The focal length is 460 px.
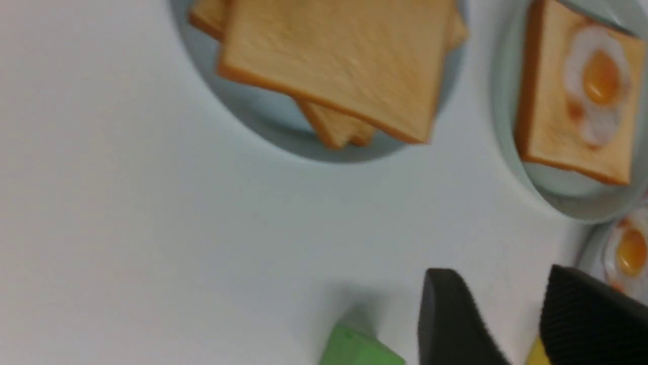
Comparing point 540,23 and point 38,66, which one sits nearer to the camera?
point 38,66

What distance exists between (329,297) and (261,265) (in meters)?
0.051

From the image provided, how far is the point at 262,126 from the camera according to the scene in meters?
0.257

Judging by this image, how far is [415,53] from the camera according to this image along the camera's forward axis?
23.4 centimetres

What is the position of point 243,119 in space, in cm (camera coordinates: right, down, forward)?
(-4.5, -3.8, 25.1)

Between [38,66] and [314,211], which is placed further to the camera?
[314,211]

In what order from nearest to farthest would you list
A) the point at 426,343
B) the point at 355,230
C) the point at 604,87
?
the point at 426,343, the point at 355,230, the point at 604,87

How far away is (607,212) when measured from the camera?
0.377 m

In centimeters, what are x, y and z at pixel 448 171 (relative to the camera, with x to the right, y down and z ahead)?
(8.7, -1.2, 32.7)

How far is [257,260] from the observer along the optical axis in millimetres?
267

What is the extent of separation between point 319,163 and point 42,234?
0.151 m

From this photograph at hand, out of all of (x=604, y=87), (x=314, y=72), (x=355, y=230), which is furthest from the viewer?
(x=604, y=87)

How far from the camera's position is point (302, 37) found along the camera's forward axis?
0.686 feet

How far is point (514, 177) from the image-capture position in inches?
13.91

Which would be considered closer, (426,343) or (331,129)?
(426,343)

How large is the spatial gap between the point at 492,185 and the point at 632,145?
15.0 centimetres

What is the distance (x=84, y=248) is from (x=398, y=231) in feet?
0.615

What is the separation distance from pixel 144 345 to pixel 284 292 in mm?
81

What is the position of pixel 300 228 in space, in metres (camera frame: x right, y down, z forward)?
(-0.016, 0.024, 0.278)

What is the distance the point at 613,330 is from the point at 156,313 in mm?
215

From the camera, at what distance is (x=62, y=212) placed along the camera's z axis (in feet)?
0.735

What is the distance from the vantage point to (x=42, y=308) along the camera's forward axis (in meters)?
0.221

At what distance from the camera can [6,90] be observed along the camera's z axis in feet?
0.702
